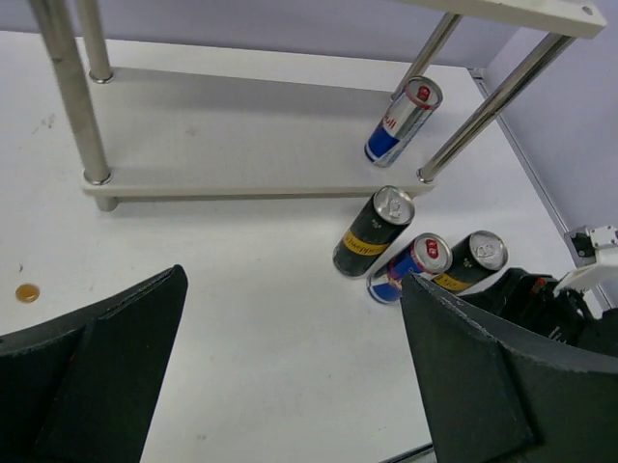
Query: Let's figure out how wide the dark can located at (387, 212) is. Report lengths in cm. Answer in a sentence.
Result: The true width of the dark can located at (387, 212) is 5.2 cm.
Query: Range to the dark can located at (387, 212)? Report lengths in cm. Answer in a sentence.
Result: The camera is separated from the dark can located at (387, 212) by 43.6 cm.
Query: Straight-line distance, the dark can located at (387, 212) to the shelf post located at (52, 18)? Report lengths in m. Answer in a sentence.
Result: Measured point to point, the dark can located at (387, 212) and the shelf post located at (52, 18) are 0.346 m apart.
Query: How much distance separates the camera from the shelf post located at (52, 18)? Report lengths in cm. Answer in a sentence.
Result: The estimated depth of the shelf post located at (52, 18) from the camera is 26.4 cm.
